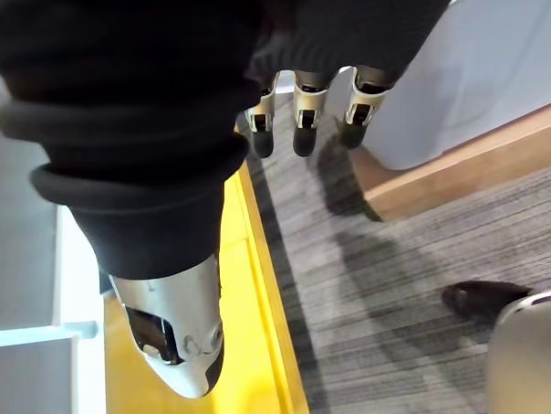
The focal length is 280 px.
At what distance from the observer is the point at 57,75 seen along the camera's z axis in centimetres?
4.0

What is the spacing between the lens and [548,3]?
187 mm

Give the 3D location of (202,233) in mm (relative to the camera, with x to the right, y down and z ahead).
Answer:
(-17, 6, 64)

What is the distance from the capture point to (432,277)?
0.540 meters

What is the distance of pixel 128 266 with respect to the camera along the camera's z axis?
5.9 cm

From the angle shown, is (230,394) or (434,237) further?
(434,237)

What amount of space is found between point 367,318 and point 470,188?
31.3 cm

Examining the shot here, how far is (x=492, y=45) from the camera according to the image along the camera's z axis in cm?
21.0

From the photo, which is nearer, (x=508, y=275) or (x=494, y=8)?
(x=494, y=8)

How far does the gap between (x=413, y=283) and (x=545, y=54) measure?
41.4 cm

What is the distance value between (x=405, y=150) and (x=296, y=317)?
17.97 inches

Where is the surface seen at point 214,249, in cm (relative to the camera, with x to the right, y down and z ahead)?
(-1.6, 1.1, 7.1)

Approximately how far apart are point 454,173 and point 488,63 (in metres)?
0.228

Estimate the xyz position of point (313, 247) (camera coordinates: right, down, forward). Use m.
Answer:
(0.090, 0.096, 0.670)

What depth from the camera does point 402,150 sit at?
13.78 inches

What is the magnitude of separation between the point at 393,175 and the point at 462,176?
122 mm

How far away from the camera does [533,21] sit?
0.655 feet

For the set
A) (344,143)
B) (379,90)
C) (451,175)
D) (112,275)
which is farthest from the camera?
(451,175)

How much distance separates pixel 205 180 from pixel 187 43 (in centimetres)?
2.4

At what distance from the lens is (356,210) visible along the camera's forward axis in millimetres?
640

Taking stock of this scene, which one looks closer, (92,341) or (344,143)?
(344,143)

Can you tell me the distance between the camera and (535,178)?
503 mm

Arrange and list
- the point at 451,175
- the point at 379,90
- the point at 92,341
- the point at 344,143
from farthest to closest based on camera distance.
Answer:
the point at 92,341 → the point at 451,175 → the point at 344,143 → the point at 379,90
